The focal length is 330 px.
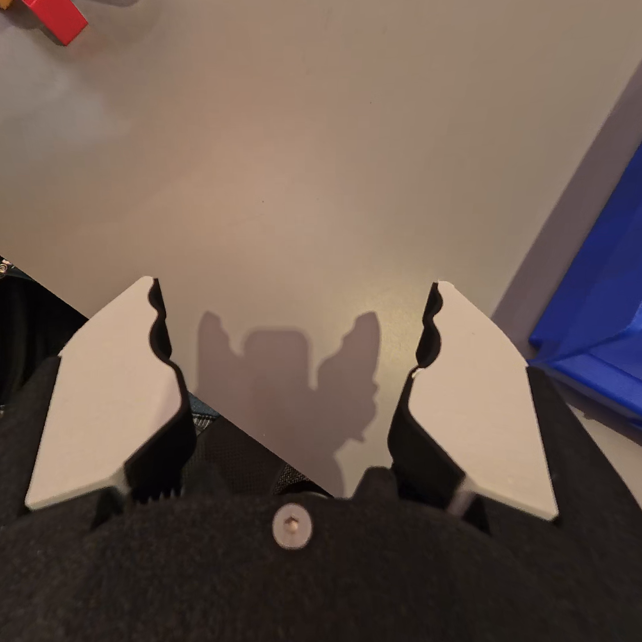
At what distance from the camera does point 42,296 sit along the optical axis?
0.376 meters

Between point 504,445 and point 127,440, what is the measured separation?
0.074 m

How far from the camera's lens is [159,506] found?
5.1cm

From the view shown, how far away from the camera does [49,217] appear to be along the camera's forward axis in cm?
26.7

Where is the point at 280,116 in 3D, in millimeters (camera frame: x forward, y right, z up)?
(259, -36, 171)

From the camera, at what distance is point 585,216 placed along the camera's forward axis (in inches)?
9.48

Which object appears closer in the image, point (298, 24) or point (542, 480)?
point (542, 480)

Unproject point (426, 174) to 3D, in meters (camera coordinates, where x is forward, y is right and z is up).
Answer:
(0.249, 0.077, 0.112)

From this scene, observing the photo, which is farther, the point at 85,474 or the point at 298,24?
the point at 298,24

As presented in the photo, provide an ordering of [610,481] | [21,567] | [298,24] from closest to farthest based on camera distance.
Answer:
[21,567]
[610,481]
[298,24]

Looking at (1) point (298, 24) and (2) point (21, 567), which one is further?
(1) point (298, 24)

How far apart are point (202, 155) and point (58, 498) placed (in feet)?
0.901

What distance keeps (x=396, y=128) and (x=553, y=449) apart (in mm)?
253

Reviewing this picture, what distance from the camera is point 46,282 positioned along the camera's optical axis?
26.3 centimetres

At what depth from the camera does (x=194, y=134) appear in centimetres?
26.3

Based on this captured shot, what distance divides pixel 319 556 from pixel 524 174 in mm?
281

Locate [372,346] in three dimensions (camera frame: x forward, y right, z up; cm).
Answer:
(24.4, 3.5, -1.7)

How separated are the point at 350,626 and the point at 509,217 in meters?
0.264

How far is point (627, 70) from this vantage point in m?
0.244

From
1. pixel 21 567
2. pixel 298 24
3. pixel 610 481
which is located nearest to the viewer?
pixel 21 567

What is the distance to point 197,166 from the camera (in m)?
0.261

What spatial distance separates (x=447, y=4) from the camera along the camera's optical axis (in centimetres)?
25.6

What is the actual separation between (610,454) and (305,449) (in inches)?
7.63
